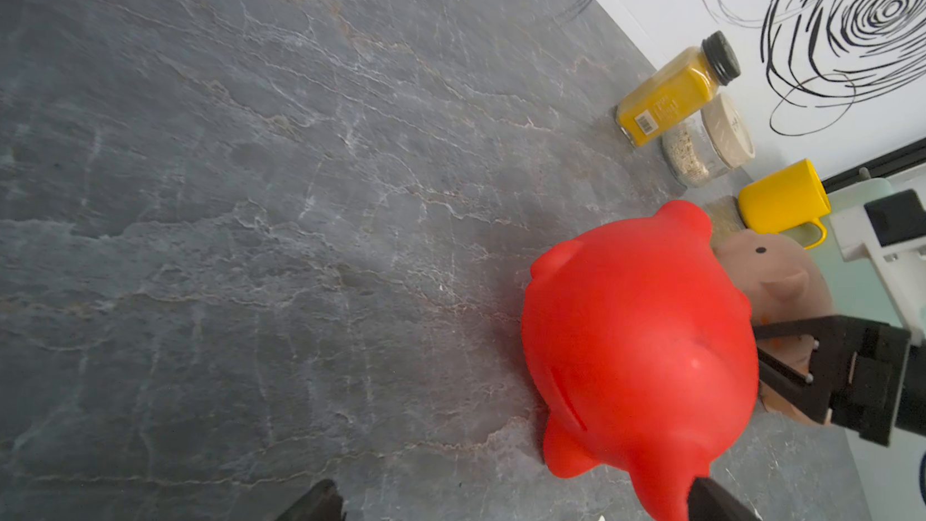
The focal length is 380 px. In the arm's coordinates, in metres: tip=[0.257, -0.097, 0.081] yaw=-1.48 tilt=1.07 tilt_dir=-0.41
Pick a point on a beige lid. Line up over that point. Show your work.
Beige lid: at (723, 122)
Going straight down, the gripper lands at: (385, 469)
Error right in the picture ≈ 0.298 m
Error up in the picture ≈ 0.299 m
Picture right, in the arm's axes = (cos(yaw), sin(yaw)) = (cos(-1.48), sin(-1.48)) = (0.091, -0.996)
Picture up, in the arm's axes = (-sin(yaw), cos(yaw)) = (0.996, 0.091)
Move = error right * picture right + error up * picture up = 0.298 * (0.091, -0.996) + 0.299 * (0.996, 0.091) = (0.325, -0.270) m
Goal = tip + move = (0.257, -0.097) + (0.325, -0.270) = (0.582, -0.367) m
Distance to move = sqrt(0.325^2 + (-0.270)^2) = 0.423 m
Lined up already (within 0.02 m)? 0.423 >= 0.02, so no
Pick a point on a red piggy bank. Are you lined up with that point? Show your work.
Red piggy bank: at (637, 336)
Going straight down, the gripper lands at: (385, 469)
Error right in the picture ≈ 0.058 m
Error up in the picture ≈ 0.044 m
Picture right, in the arm's axes = (cos(yaw), sin(yaw)) = (cos(-1.48), sin(-1.48)) = (0.091, -0.996)
Picture up, in the arm's axes = (-sin(yaw), cos(yaw)) = (0.996, 0.091)
Move = error right * picture right + error up * picture up = 0.058 * (0.091, -0.996) + 0.044 * (0.996, 0.091) = (0.049, -0.054) m
Goal = tip + move = (0.257, -0.097) + (0.049, -0.054) = (0.306, -0.151) m
Distance to move = sqrt(0.049^2 + (-0.054)^2) = 0.073 m
Lined up (within 0.02 m)? 0.073 >= 0.02, so no
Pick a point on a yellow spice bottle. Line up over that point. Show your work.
Yellow spice bottle: at (678, 90)
Going straight down, the gripper lands at: (385, 469)
Error right in the picture ≈ 0.213 m
Error up in the picture ≈ 0.287 m
Picture right, in the arm's axes = (cos(yaw), sin(yaw)) = (cos(-1.48), sin(-1.48)) = (0.091, -0.996)
Picture up, in the arm's axes = (-sin(yaw), cos(yaw)) = (0.996, 0.091)
Move = error right * picture right + error up * picture up = 0.213 * (0.091, -0.996) + 0.287 * (0.996, 0.091) = (0.305, -0.186) m
Goal = tip + move = (0.257, -0.097) + (0.305, -0.186) = (0.562, -0.283) m
Distance to move = sqrt(0.305^2 + (-0.186)^2) = 0.357 m
Lined up already (within 0.02 m)? 0.357 >= 0.02, so no
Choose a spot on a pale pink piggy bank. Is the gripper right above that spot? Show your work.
Pale pink piggy bank: at (771, 269)
Going straight down, the gripper lands at: (385, 469)
Error right in the picture ≈ 0.300 m
Error up in the picture ≈ 0.139 m
Picture right, in the arm's axes = (cos(yaw), sin(yaw)) = (cos(-1.48), sin(-1.48)) = (0.091, -0.996)
Picture up, in the arm's axes = (-sin(yaw), cos(yaw)) = (0.996, 0.091)
Move = error right * picture right + error up * picture up = 0.300 * (0.091, -0.996) + 0.139 * (0.996, 0.091) = (0.166, -0.286) m
Goal = tip + move = (0.257, -0.097) + (0.166, -0.286) = (0.423, -0.383) m
Distance to move = sqrt(0.166^2 + (-0.286)^2) = 0.331 m
Lined up (within 0.02 m)? 0.331 >= 0.02, so no
